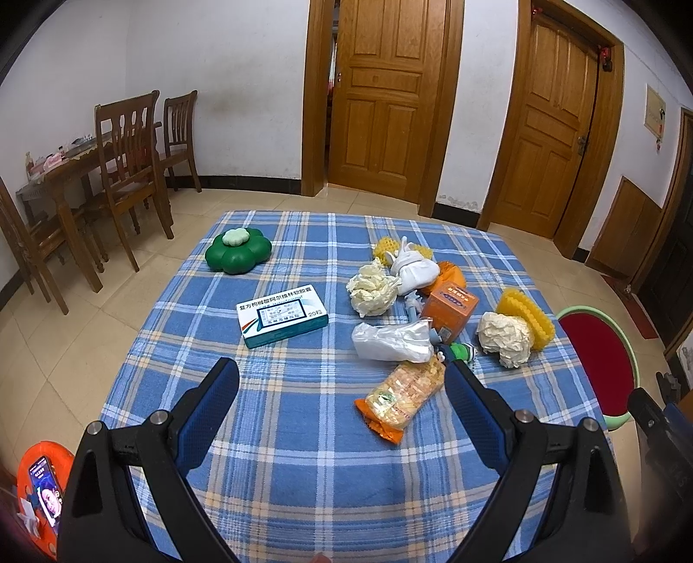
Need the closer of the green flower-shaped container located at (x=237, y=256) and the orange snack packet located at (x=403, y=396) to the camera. orange snack packet
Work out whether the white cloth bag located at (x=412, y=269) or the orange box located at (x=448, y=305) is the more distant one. white cloth bag
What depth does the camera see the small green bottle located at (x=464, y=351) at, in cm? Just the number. 24
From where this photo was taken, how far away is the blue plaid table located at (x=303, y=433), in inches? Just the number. 8
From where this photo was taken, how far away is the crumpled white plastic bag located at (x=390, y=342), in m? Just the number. 0.22
